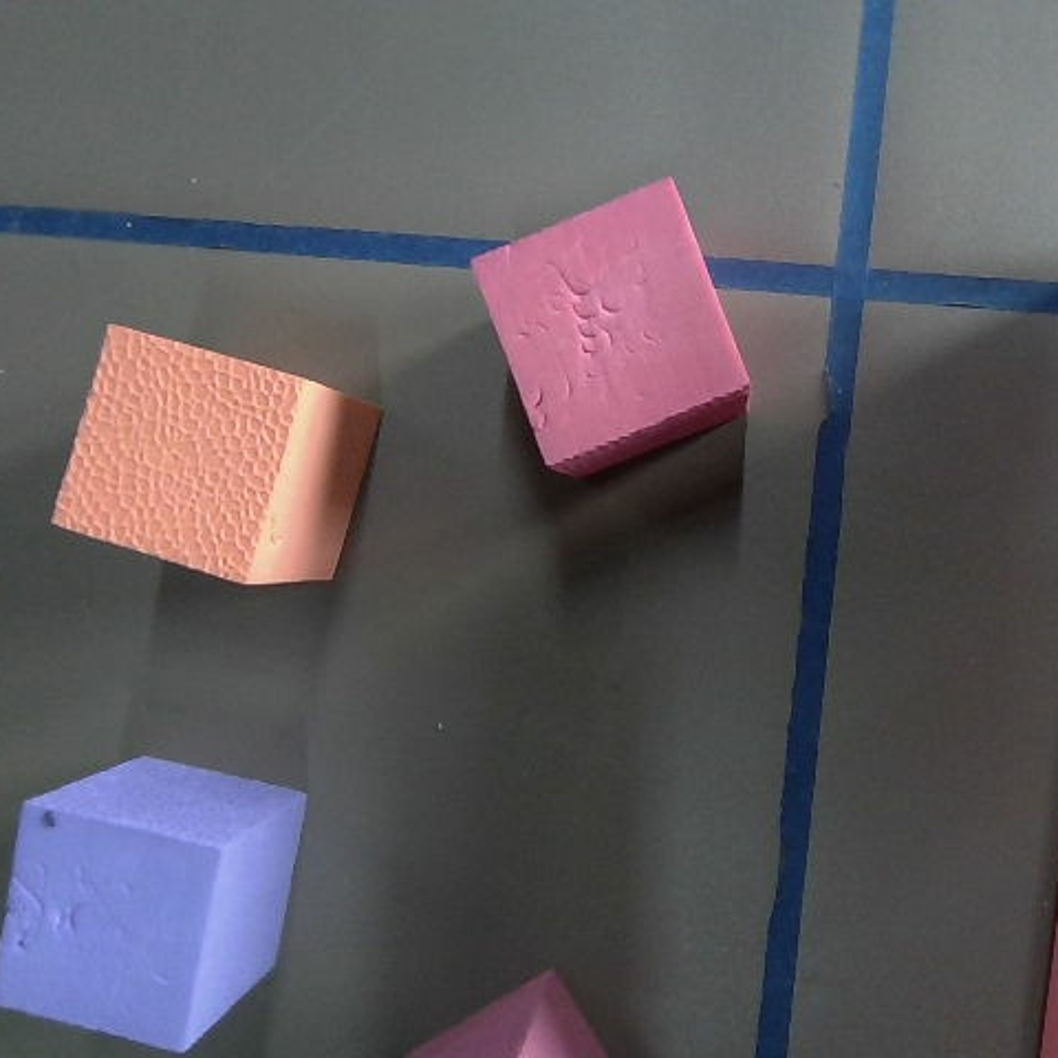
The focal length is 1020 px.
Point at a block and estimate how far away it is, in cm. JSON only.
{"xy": [150, 869], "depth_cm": 28.6}
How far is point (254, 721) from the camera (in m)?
0.344
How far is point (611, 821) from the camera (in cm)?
33.3
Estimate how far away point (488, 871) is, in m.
0.336
